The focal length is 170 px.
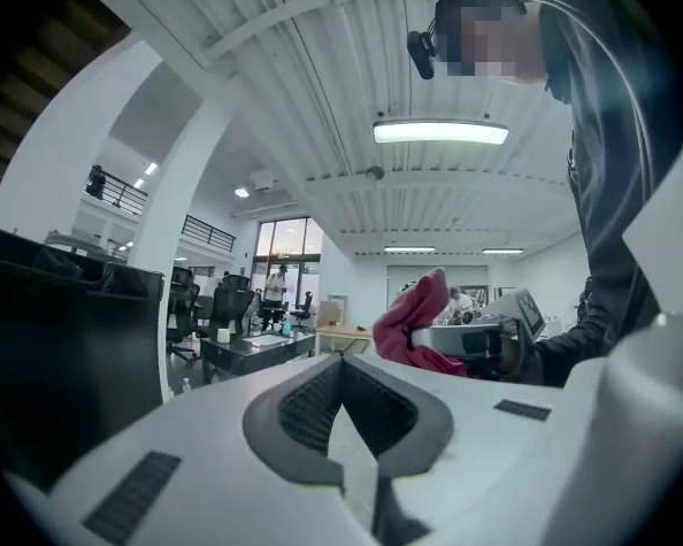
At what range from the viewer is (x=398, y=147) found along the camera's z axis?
1.69 meters

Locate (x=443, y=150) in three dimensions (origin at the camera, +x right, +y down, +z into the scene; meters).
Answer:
(1.194, -1.431, 1.595)

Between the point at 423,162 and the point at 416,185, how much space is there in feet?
1.03

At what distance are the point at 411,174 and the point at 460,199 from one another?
1.15 metres

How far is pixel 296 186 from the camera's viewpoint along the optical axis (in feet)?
7.17

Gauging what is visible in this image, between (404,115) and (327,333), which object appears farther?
(327,333)

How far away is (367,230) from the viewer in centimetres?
406.3

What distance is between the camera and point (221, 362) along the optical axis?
0.97 metres

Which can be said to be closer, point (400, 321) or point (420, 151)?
point (400, 321)

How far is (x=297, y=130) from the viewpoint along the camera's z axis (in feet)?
5.02

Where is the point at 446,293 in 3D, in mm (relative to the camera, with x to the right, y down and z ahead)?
(101, 20, 151)

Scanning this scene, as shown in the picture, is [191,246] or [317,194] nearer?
[317,194]

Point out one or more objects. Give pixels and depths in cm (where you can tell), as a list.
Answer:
- mini fridge (46, 360)
- cloth (408, 318): 16.5 cm

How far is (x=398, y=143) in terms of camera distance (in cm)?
162.1

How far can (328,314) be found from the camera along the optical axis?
539.7 cm

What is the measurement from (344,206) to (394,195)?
0.93 meters

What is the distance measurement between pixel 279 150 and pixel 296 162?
36.4 centimetres

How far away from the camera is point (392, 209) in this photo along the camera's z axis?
3050 mm
